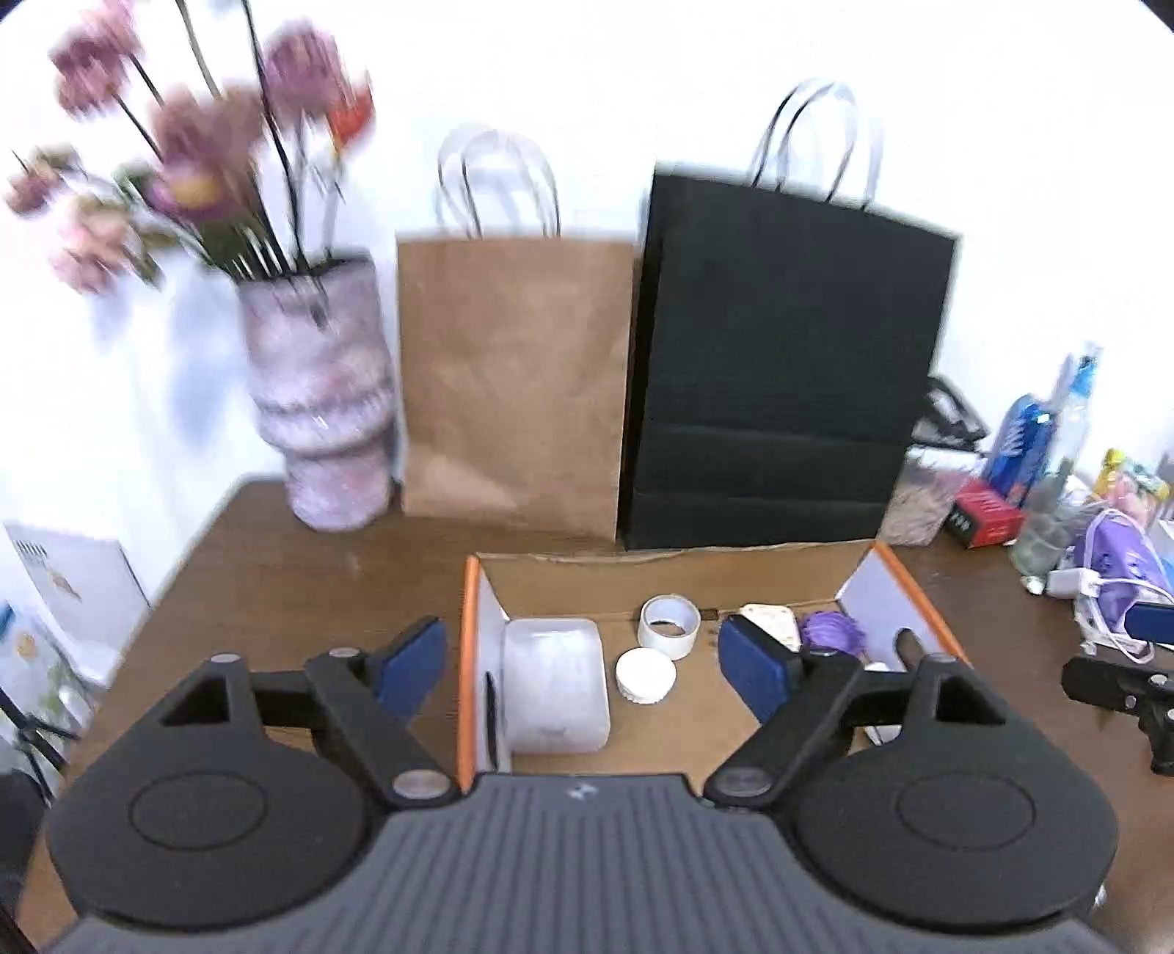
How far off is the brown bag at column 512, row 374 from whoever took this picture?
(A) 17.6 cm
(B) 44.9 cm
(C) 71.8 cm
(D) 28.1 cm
B
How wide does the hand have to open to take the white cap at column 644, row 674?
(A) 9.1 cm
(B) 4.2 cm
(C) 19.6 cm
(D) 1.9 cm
B
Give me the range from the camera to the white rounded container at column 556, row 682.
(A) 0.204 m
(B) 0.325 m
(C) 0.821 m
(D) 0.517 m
B
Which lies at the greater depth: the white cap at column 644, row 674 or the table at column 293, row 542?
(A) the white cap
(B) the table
B
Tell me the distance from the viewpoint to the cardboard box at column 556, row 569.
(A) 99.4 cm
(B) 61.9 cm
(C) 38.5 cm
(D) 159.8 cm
C
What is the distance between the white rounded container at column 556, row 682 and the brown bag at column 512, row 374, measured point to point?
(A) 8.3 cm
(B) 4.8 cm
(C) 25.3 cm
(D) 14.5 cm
C
